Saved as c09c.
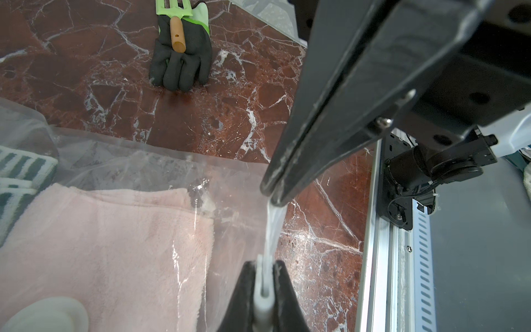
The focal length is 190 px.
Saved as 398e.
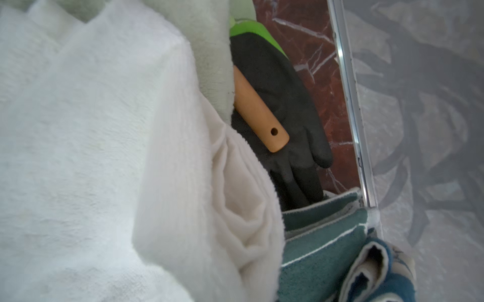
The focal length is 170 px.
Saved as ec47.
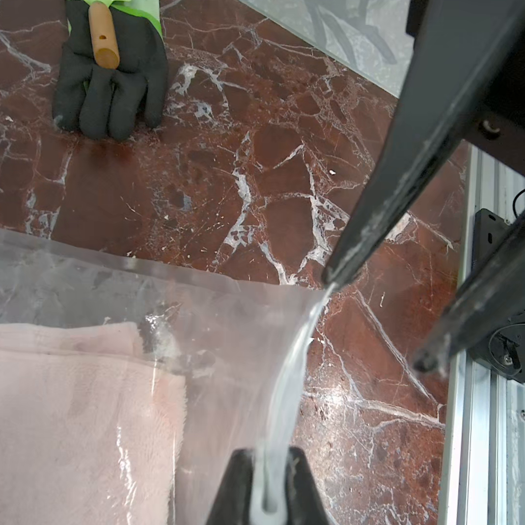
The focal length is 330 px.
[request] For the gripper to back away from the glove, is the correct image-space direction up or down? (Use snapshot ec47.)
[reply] down
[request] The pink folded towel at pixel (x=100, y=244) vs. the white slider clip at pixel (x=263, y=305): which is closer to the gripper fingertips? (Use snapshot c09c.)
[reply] the white slider clip
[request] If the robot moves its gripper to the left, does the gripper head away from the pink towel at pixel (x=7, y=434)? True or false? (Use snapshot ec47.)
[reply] false
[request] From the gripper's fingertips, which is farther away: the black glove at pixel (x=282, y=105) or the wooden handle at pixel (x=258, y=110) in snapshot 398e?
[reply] the black glove
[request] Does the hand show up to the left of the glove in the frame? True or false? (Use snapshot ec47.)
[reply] false
